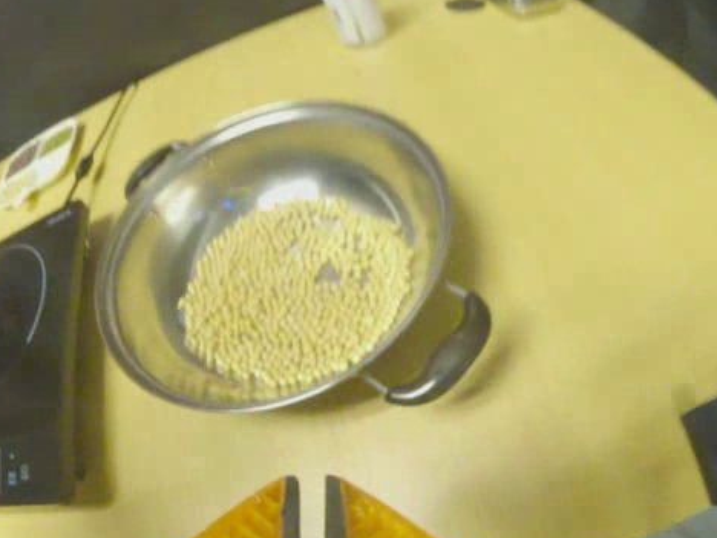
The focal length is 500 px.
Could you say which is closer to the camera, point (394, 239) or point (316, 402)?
point (316, 402)

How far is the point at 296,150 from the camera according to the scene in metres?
0.395

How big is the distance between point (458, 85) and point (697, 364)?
0.368 meters

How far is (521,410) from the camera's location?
27.4 centimetres

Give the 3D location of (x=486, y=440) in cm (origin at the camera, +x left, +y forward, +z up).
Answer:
(-7.8, 26.9, -11.4)

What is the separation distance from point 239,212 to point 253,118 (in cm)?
9.3

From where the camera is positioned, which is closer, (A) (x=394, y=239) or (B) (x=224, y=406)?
(B) (x=224, y=406)

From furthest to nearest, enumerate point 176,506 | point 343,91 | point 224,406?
point 343,91
point 176,506
point 224,406

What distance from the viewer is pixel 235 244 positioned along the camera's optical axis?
1.332 ft

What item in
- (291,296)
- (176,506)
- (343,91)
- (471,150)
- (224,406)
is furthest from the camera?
(343,91)

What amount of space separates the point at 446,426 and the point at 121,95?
2.348ft

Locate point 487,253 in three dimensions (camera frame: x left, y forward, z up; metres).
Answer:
(-0.093, 0.344, 0.013)

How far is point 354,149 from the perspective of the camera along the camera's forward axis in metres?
0.376

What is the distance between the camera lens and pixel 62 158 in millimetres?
586

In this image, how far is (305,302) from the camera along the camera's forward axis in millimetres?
356

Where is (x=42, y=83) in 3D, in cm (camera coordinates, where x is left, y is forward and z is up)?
(48.7, 60.4, 34.1)

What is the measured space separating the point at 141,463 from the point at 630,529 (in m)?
0.336

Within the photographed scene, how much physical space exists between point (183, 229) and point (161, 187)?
0.044 meters

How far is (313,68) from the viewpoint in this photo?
0.557 meters

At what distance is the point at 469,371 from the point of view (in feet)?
0.976

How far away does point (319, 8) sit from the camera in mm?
661

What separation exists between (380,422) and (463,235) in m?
0.164

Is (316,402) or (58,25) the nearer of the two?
(316,402)
